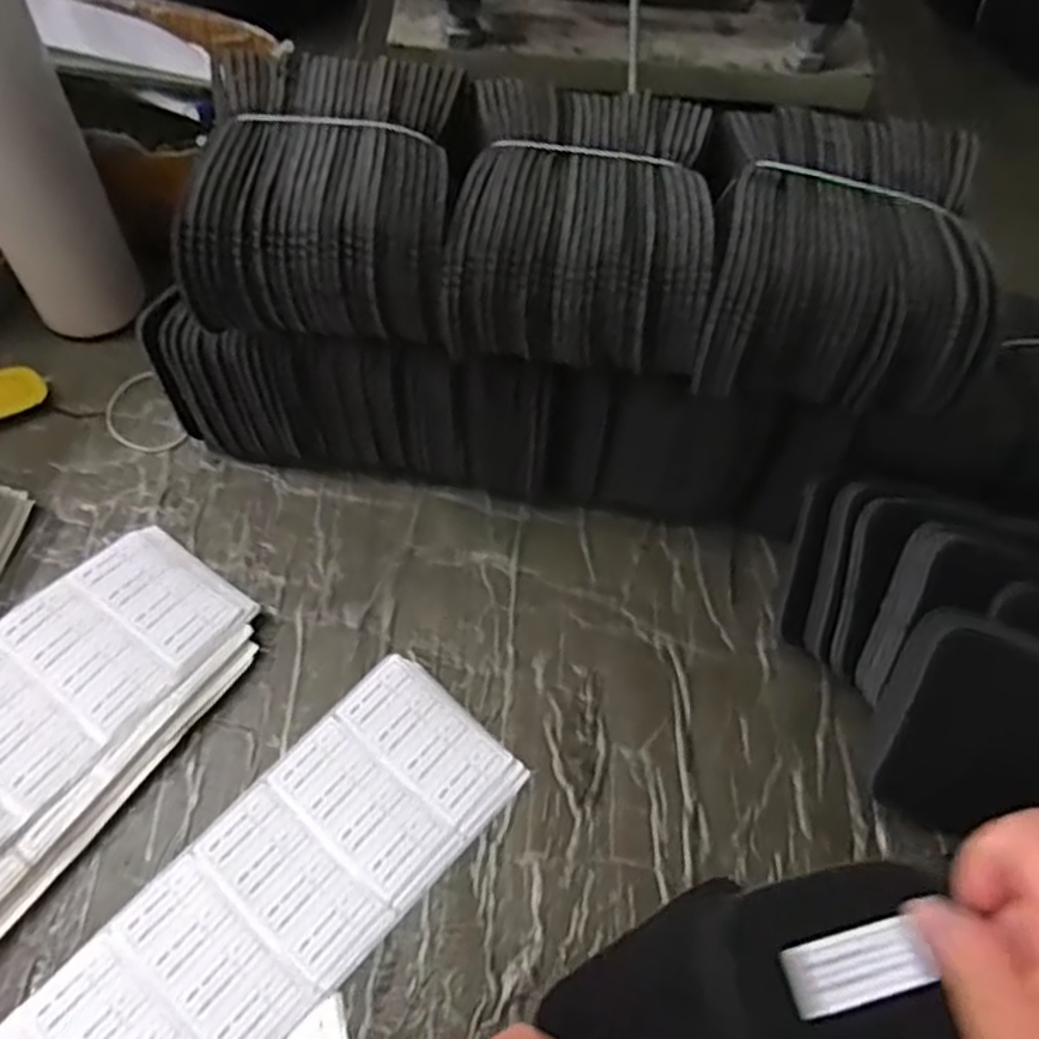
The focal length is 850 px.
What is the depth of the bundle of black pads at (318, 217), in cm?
39.5
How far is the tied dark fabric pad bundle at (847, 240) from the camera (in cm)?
38.6
